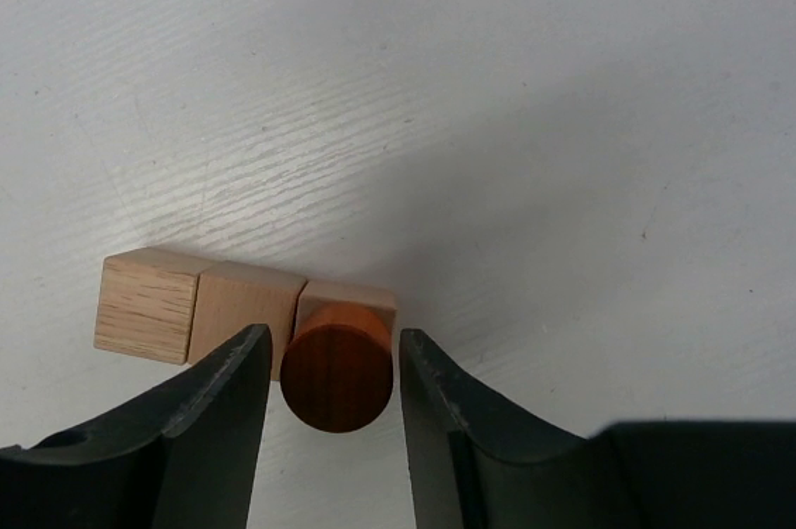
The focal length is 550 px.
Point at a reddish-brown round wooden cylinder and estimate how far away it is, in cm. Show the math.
Position in the image: (337, 377)
Edges: (281, 367), (392, 367)
Span in the image = 392 - 281 = 111 px
Real span ≈ 2.8 cm
Distance = focal length × real span / span in the image = 550 × 2.8 / 111 = 13.9 cm
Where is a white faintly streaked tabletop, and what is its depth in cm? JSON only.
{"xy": [502, 141], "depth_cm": 18.5}
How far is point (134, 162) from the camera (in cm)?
18.9
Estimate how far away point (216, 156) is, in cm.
18.8
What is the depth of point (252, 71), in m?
0.18
